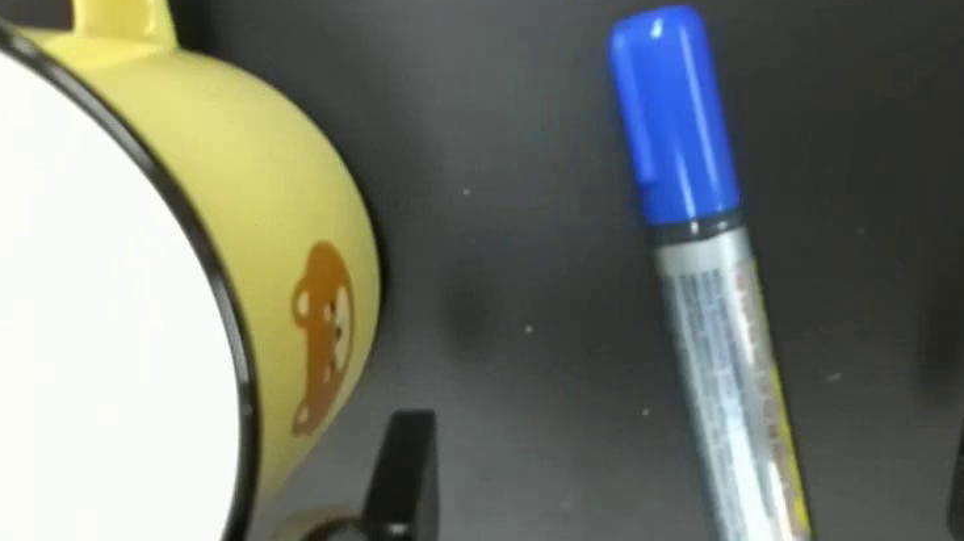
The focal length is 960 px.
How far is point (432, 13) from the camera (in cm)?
18.0
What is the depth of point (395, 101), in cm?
18.5
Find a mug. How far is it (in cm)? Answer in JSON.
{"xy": [29, 247], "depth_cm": 10.7}
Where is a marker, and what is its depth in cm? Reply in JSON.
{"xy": [659, 50], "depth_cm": 16.1}
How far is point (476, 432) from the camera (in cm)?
20.1
